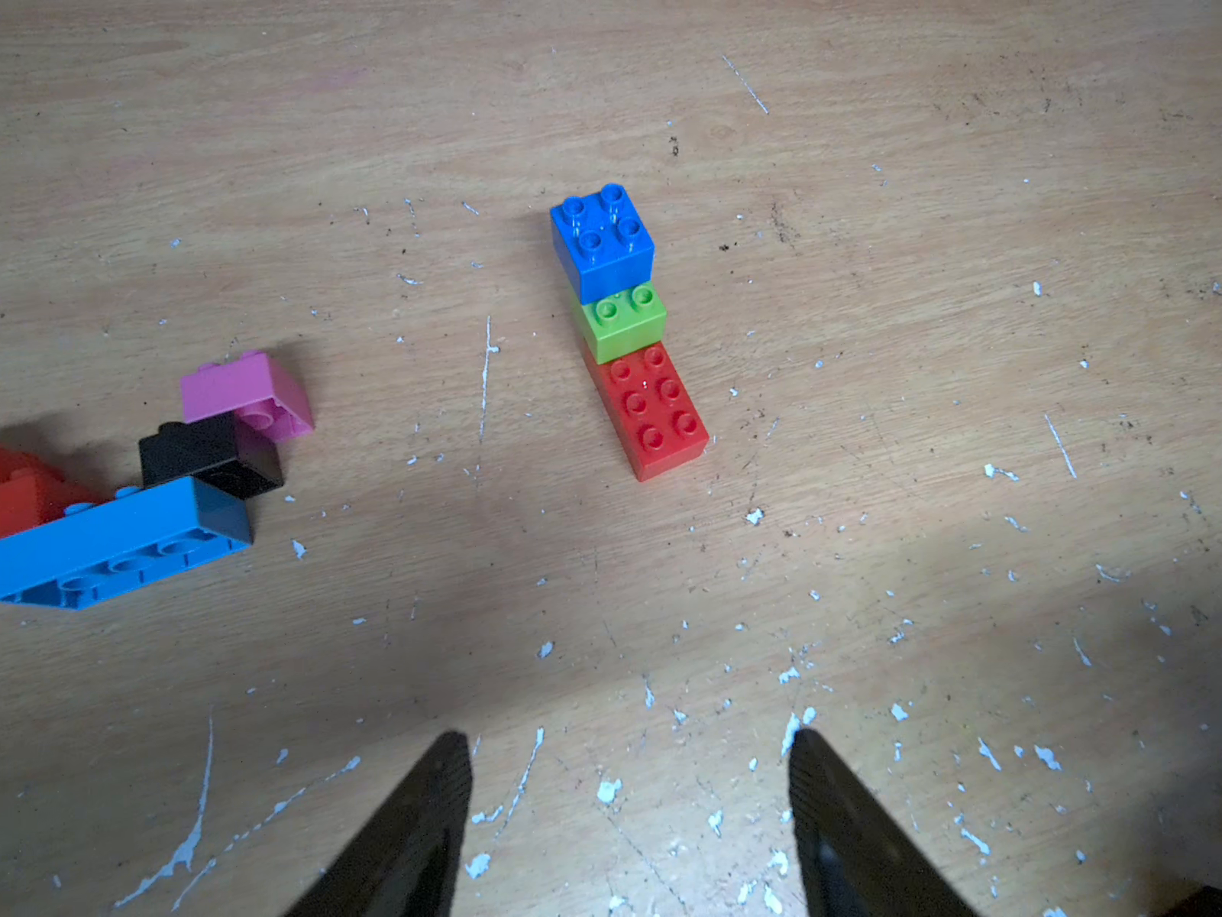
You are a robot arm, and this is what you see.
Query: Suppose the image is mirrored top-to-bottom; is the blue brick at pixel (119,545) then positioned lower in it than the lime green brick at pixel (623,322)?
Result: No
Query: A tool is carried from the lime green brick at pixel (623,322) straight over to the blue brick at pixel (119,545). Does it head left or right in the picture?
Result: Left
Query: To carry something from the pink brick at pixel (246,387) over to the lime green brick at pixel (623,322), which direction in the camera image does the arm travel, left or right?
Result: Right
Query: If the image is revealed gradually from the bottom up, which of the blue brick at pixel (119,545) or the lime green brick at pixel (623,322) appears first?
Result: The blue brick
